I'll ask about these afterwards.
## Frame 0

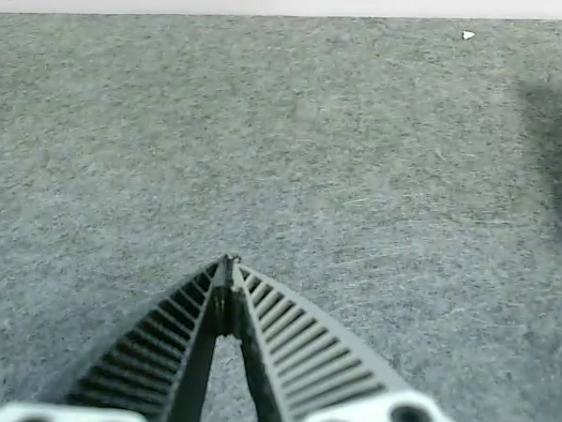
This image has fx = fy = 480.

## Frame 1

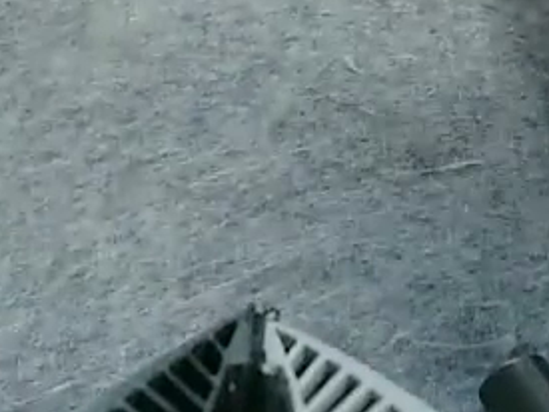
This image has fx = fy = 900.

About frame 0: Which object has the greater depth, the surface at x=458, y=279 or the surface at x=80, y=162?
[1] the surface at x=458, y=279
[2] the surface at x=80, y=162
2
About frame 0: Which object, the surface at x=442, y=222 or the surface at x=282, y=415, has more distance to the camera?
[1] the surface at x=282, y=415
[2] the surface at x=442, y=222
2
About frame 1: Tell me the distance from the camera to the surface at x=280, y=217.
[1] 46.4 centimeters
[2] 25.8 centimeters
2
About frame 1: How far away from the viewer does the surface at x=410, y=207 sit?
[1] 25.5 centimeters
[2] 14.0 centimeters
1
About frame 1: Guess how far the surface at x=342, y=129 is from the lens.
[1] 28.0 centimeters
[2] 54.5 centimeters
1
